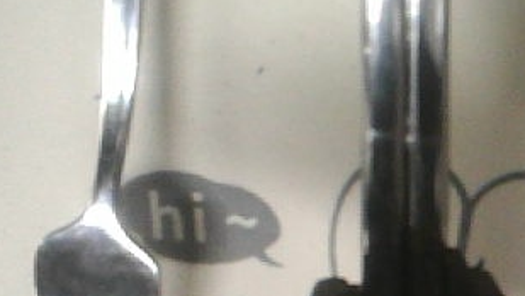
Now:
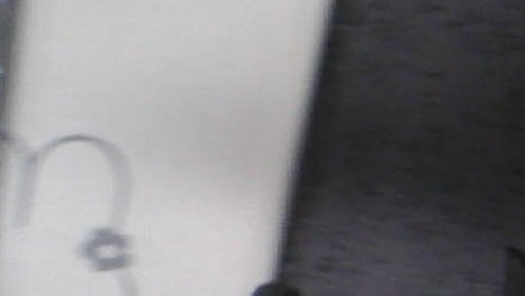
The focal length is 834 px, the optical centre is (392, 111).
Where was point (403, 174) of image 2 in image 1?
out of view
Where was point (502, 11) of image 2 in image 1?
out of view
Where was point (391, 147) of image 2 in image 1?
out of view
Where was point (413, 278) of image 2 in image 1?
out of view
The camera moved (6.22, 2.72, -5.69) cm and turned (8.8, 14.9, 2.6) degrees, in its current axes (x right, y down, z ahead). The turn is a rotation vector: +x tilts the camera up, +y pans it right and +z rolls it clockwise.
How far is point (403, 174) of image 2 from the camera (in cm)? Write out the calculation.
In image 1: out of view, so can't triangulate
Depth ≈ 21.4 cm
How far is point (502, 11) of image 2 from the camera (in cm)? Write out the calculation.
In image 1: out of view, so can't triangulate
Depth ≈ 21.1 cm
